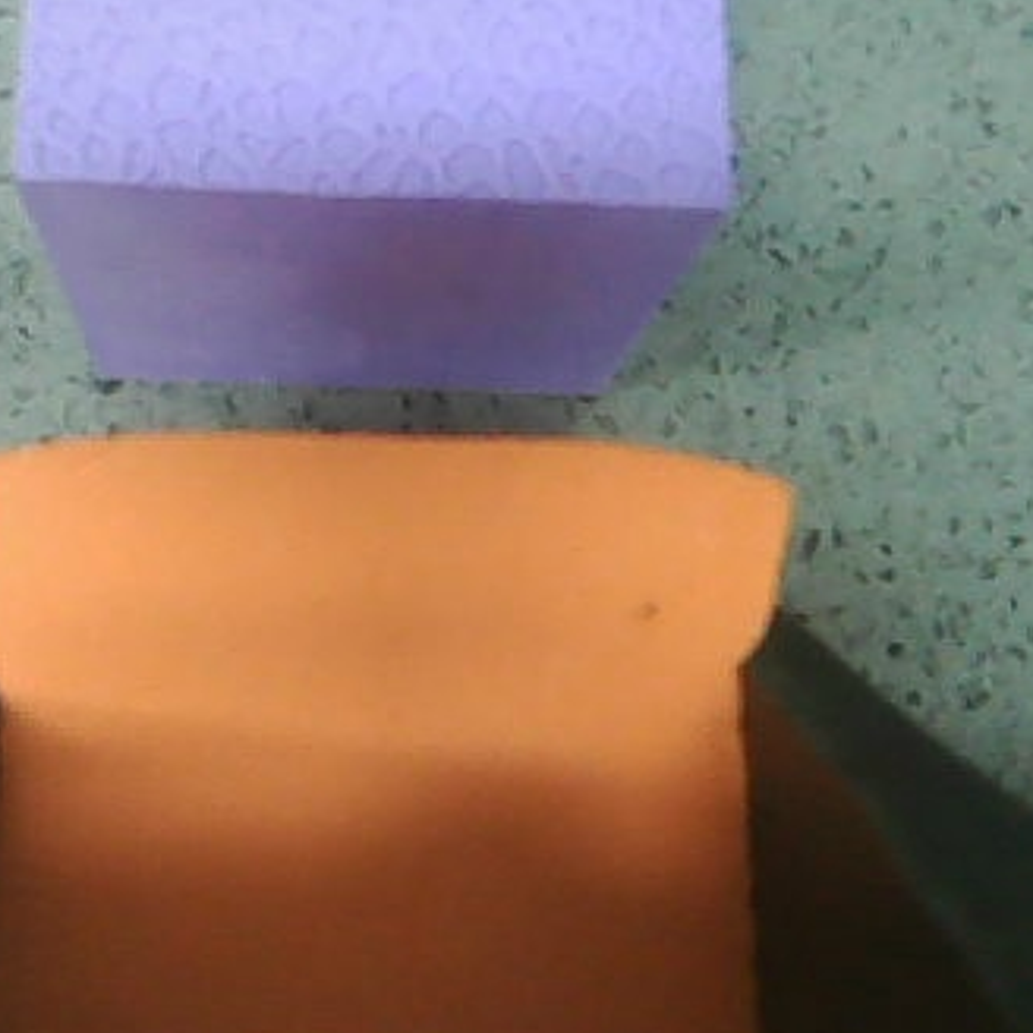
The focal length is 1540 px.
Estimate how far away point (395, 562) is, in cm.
10.3
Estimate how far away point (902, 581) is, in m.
0.179
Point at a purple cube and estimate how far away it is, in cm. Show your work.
Location: (373, 96)
Edge pixels: (26, 31), (722, 31)
Size in the image = 722 − 26 = 696 px
True size ≈ 5.9 cm
Depth = focal length × true size / size in the image = 1540 × 5.9 / 696 = 13.1 cm
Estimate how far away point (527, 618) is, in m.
0.104
